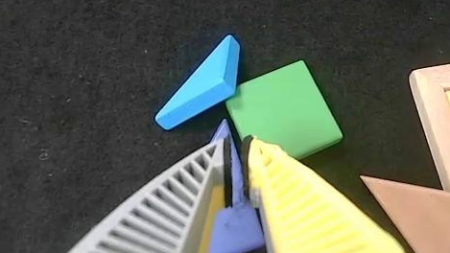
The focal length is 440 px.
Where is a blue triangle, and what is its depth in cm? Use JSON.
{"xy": [201, 90], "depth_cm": 16.4}
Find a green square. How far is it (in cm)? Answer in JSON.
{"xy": [284, 109], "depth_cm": 16.7}
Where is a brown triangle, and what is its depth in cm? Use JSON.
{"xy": [420, 220], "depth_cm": 15.5}
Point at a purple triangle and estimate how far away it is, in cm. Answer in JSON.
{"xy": [233, 232], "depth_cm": 14.9}
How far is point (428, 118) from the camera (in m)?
0.173
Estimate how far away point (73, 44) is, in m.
0.191
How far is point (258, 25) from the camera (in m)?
0.194
